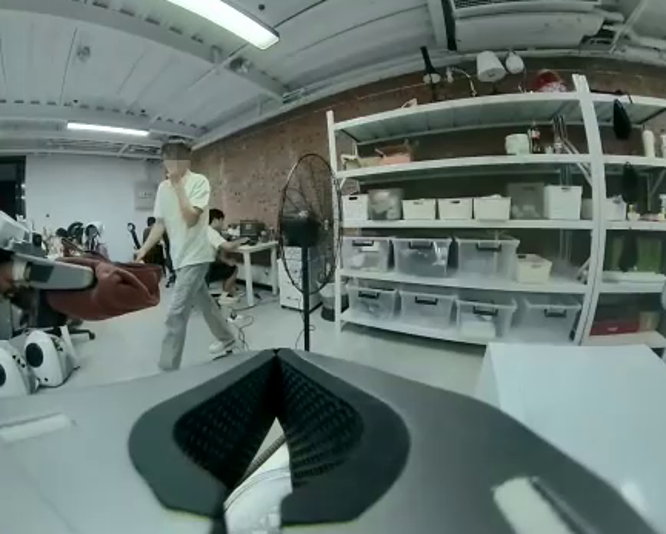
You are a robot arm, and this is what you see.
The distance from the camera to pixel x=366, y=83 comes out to 2.15 m.
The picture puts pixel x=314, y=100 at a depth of 2.44 m.
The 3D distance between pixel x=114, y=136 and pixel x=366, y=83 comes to 4.11 m.
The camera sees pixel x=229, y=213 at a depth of 3.47 m.
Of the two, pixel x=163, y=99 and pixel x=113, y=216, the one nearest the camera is pixel x=163, y=99.
